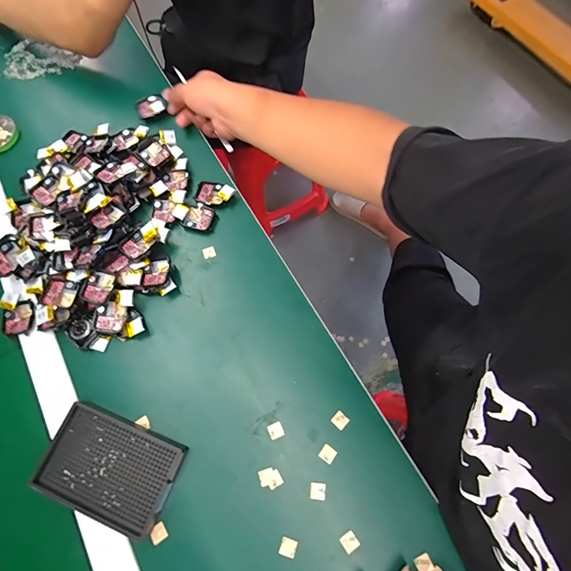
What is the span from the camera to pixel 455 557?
0.344 m

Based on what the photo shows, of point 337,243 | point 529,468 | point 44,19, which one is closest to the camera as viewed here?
point 529,468

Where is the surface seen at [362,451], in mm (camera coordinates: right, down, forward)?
(86, 184, 379)

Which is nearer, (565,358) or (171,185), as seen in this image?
(565,358)

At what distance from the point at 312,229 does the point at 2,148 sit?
89.9 centimetres

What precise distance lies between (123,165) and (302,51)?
21.02 inches

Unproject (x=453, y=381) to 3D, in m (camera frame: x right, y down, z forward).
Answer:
(0.216, 0.124, 0.438)

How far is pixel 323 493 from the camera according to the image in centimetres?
36.6

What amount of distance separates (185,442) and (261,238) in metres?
0.270

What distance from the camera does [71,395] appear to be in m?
0.405

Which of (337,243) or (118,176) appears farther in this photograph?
(337,243)

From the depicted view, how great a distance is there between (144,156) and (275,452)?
0.434 m

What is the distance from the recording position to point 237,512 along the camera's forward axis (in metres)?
0.361

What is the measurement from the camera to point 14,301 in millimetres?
433

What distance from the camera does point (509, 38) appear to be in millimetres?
1523

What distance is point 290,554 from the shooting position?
0.347 meters

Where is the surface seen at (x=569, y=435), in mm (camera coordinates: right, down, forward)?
(176, 93, 211)

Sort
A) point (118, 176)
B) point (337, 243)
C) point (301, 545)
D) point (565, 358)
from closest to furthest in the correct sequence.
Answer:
point (565, 358) < point (301, 545) < point (118, 176) < point (337, 243)

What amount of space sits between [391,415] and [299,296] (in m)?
0.591

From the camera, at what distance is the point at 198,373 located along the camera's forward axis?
41.7cm

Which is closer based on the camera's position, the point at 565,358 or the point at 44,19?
the point at 565,358

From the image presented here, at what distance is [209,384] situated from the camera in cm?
41.1

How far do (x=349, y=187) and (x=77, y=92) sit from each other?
49.8 cm
